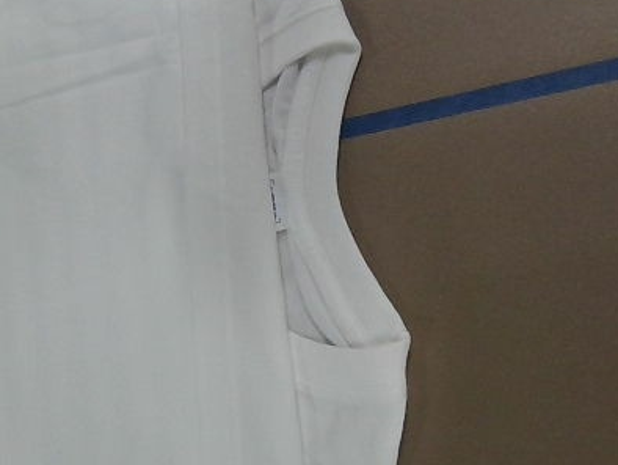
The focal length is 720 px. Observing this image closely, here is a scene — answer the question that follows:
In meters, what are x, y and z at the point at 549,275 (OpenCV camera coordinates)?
(0.108, 0.019, 0.319)

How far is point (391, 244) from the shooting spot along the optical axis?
0.345 m

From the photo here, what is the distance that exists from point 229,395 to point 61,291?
0.379 feet

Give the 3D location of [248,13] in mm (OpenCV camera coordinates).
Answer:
(-31, -114, 385)

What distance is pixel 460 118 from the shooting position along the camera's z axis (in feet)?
1.117

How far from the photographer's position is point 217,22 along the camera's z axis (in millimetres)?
391

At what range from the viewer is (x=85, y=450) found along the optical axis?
0.388 m

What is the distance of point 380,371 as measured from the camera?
0.336 m

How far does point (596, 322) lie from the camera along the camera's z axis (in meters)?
0.309

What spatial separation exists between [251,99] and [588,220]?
6.97 inches

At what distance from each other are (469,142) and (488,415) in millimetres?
126

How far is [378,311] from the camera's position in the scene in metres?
0.342

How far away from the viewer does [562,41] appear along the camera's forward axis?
329 mm

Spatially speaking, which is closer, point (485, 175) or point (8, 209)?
point (485, 175)

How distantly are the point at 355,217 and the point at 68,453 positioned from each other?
19.9 cm

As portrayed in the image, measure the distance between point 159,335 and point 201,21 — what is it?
0.168 metres

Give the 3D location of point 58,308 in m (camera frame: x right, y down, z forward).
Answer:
(-0.136, 0.042, 0.404)

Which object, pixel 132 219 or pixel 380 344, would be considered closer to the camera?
pixel 380 344

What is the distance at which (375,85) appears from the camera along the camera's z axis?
357 mm

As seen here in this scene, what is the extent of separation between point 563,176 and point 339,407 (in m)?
0.149

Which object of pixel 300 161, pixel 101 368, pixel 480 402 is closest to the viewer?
pixel 480 402

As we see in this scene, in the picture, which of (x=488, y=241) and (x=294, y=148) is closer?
(x=488, y=241)

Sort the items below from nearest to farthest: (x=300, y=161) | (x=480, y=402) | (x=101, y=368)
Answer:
(x=480, y=402), (x=300, y=161), (x=101, y=368)
